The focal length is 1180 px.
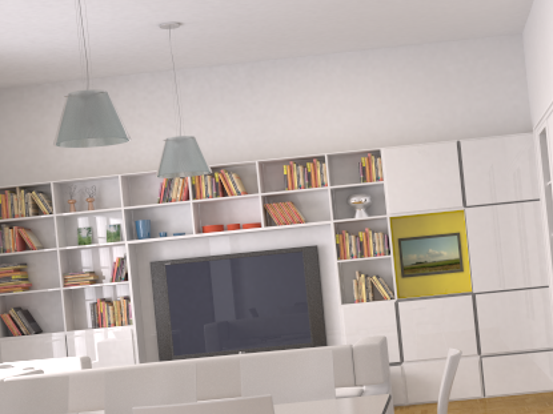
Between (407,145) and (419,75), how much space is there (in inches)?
32.8

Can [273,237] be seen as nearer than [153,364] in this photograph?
No

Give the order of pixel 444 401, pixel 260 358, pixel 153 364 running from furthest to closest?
1. pixel 153 364
2. pixel 260 358
3. pixel 444 401

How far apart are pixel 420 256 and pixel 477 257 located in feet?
2.05

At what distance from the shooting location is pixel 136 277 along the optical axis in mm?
11799

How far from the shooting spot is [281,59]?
467 inches

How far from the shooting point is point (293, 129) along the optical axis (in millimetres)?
11826

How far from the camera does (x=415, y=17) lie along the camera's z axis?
10.4m

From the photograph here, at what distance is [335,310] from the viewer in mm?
11589

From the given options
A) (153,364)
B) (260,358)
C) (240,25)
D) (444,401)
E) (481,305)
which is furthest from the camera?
(481,305)

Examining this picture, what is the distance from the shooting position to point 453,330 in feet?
36.5

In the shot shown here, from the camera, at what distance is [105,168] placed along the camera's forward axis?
12.1 metres

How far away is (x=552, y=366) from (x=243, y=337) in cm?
301

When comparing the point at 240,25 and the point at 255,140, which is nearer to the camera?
the point at 240,25

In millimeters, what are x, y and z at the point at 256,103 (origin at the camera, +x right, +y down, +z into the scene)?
(-189, -1031, 11884)

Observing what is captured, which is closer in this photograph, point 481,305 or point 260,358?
point 260,358

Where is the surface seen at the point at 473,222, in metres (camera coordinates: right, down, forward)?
(1.88, 0.15, 11.14)

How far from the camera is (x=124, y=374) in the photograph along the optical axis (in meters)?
6.13

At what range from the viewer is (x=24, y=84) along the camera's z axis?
1215 cm

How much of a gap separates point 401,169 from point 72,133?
15.6 ft

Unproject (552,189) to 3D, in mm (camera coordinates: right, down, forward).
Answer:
(2359, -152, 9957)

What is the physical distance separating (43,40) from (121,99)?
1.94 meters

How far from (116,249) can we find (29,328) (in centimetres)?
112
